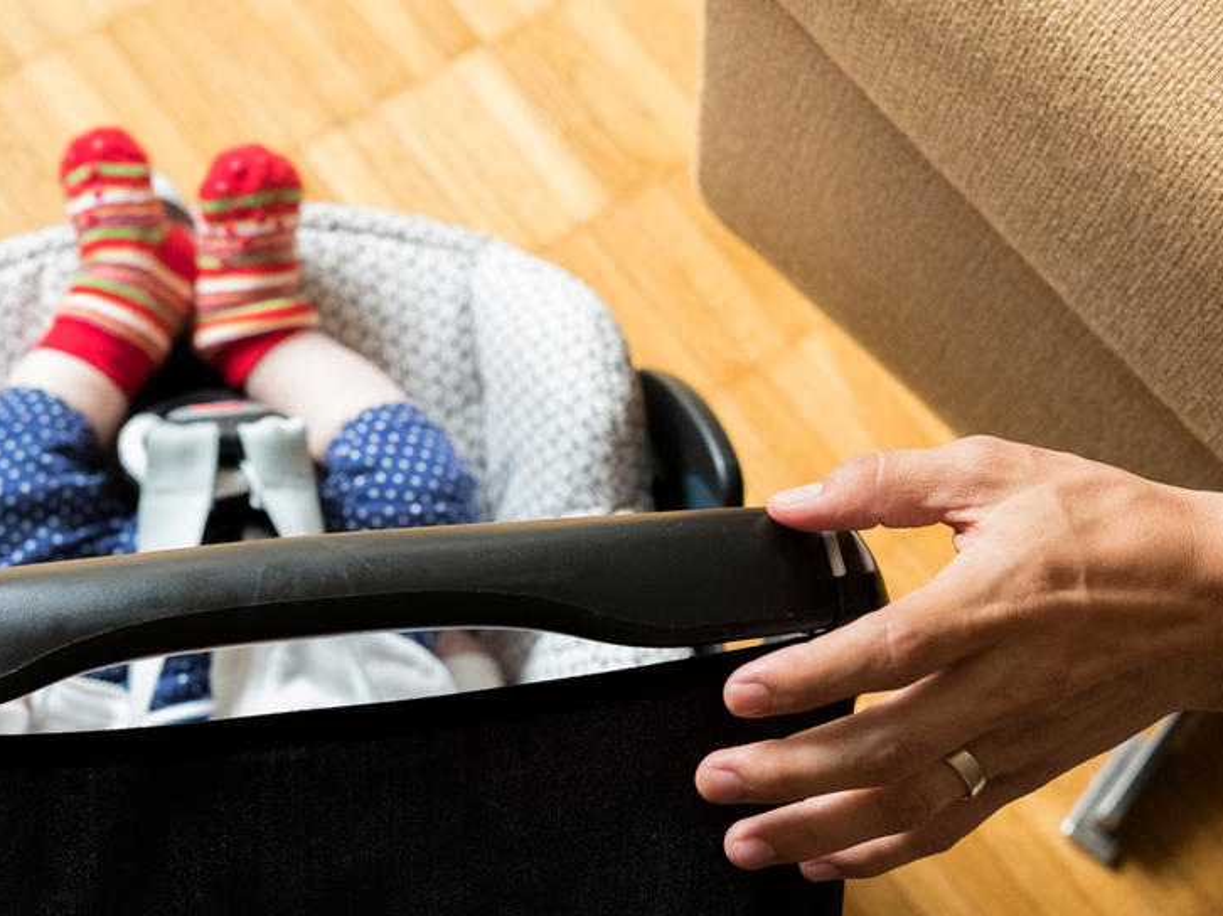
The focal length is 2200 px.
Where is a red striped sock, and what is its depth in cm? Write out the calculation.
Position in the image: (120, 263)
Endpoints: (110, 128), (130, 393)
Span in pixels = √((130 - 110)² + (393 - 128)²) = 266 px
True span ≈ 10.5 cm
Depth = focal length × true span / span in pixels = 2200 × 10.5 / 266 = 86.8 cm
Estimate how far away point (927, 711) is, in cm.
60.6
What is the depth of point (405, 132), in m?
1.067
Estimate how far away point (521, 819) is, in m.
0.605
